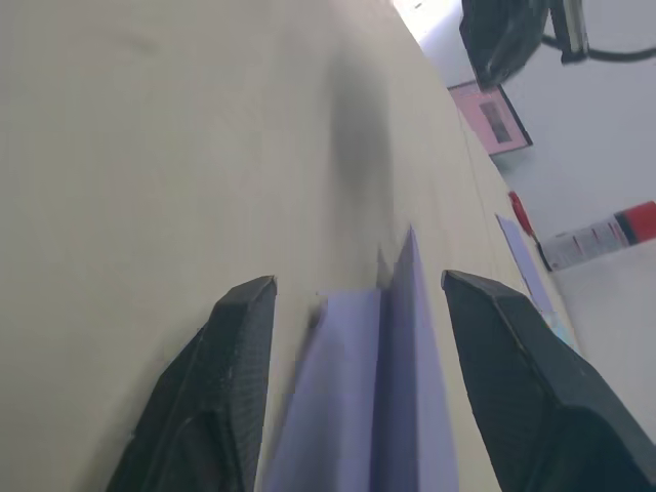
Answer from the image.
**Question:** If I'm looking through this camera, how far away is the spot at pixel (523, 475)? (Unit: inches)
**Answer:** 2.5 in

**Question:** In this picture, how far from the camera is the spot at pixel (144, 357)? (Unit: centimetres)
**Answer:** 8.2 cm

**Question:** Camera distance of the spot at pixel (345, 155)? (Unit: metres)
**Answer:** 0.207 m

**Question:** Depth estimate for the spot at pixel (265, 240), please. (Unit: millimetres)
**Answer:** 129 mm

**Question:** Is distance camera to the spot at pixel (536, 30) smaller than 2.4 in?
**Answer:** no

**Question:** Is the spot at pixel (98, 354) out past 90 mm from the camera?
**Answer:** no

